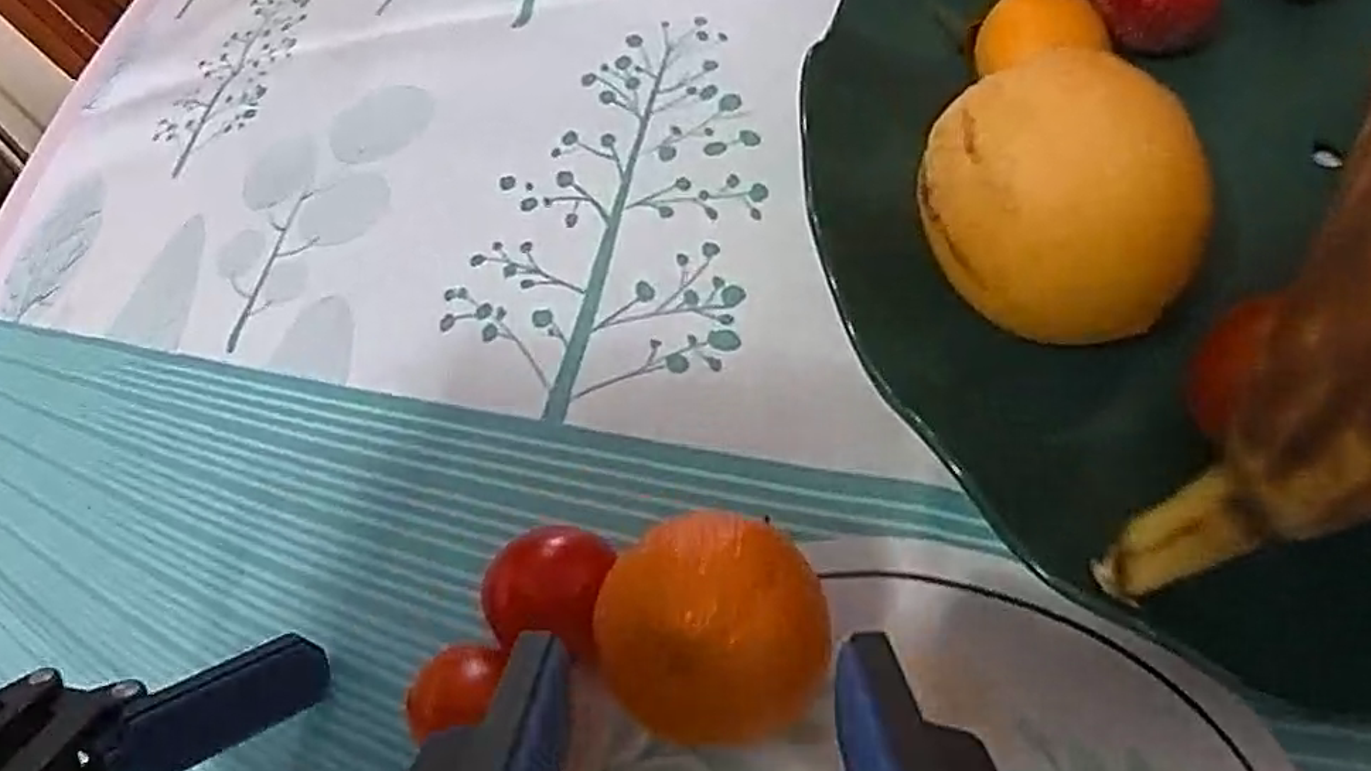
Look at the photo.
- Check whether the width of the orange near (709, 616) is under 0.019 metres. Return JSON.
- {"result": false}
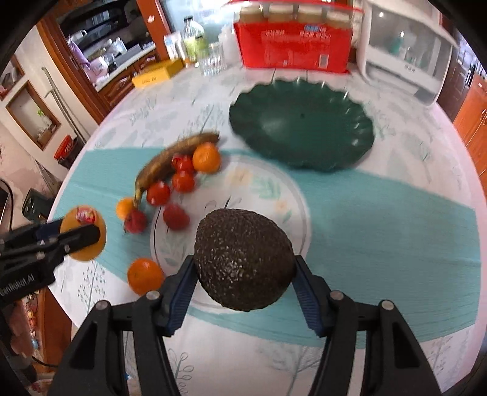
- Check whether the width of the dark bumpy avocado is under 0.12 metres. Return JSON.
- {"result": true}
